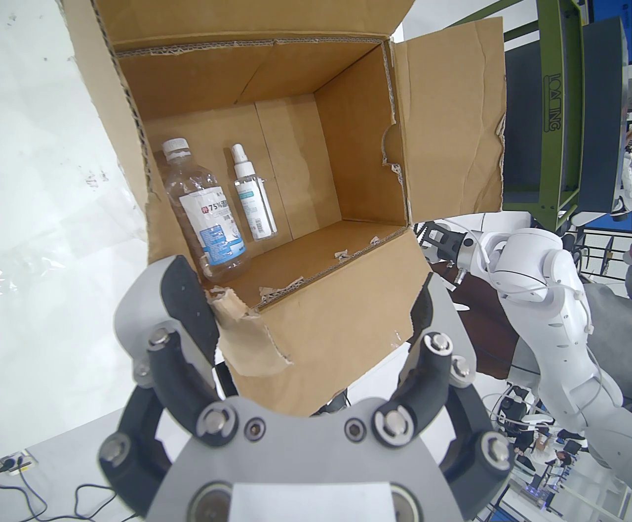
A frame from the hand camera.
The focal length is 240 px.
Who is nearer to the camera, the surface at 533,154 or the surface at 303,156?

the surface at 303,156

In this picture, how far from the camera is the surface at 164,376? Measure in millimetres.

around 66 millimetres

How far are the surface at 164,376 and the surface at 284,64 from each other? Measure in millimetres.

around 312 millimetres

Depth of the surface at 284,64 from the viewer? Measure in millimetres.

around 250 millimetres

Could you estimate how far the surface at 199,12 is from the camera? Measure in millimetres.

around 156 millimetres

